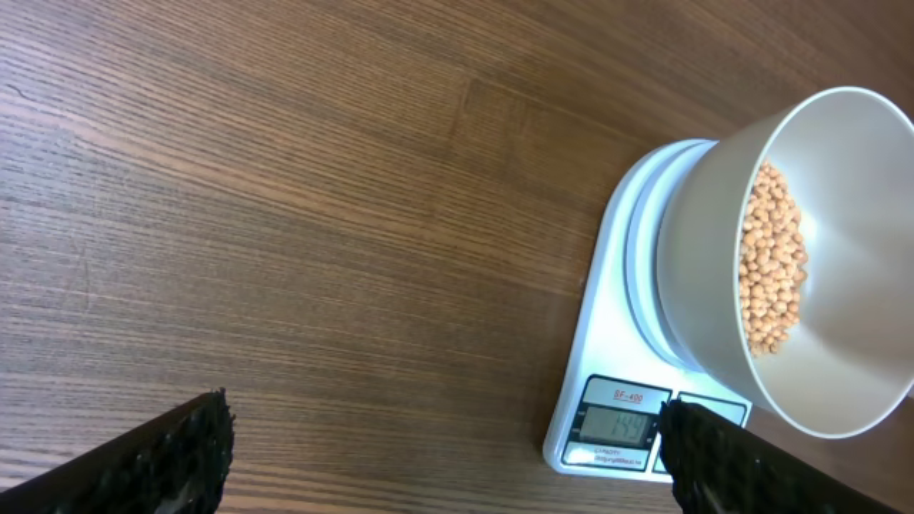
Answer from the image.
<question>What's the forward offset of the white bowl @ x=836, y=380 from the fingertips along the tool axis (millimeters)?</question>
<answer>About 127 millimeters, forward only.</answer>
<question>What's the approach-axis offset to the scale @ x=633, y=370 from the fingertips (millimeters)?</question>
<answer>Still 144 millimeters.</answer>
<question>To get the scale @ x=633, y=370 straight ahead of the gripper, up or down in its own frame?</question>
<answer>The gripper should go down.</answer>
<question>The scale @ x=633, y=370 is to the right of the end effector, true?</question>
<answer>Yes.</answer>
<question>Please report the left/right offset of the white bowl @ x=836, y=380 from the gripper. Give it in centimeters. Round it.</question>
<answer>Roughly 21 centimeters right.</answer>
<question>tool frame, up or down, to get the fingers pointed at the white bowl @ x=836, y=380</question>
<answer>The gripper should go down.</answer>
